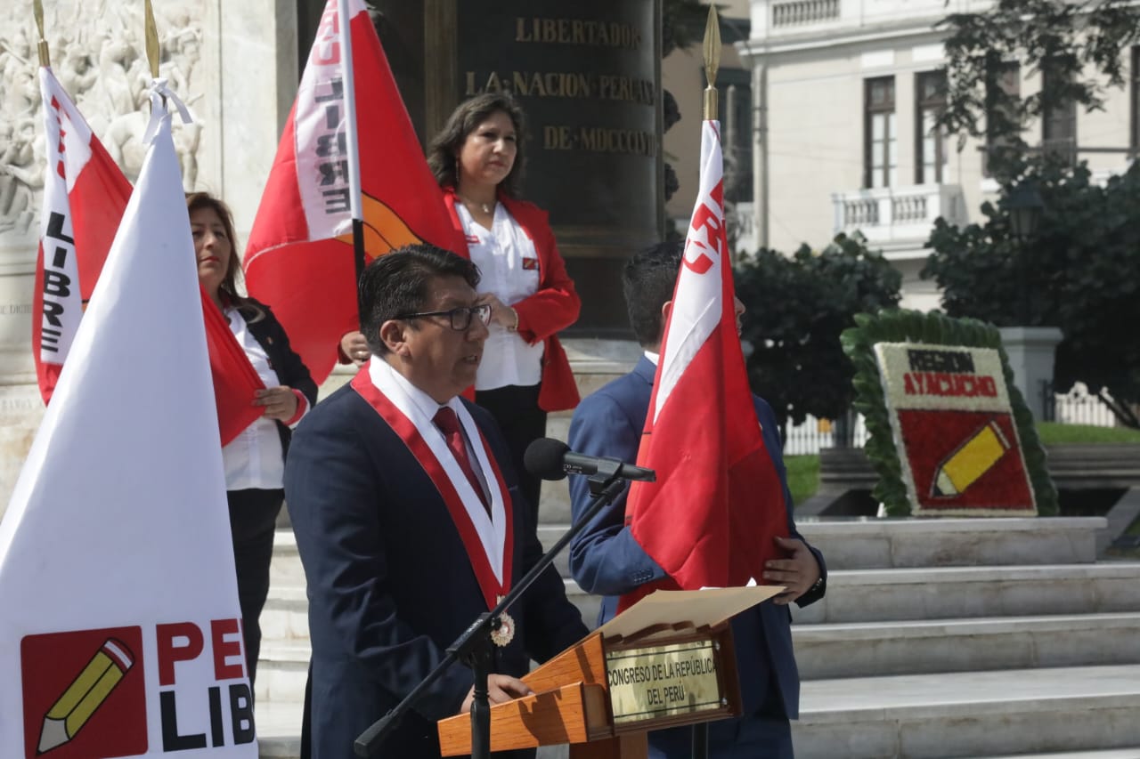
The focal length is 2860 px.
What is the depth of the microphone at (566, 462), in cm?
538.8
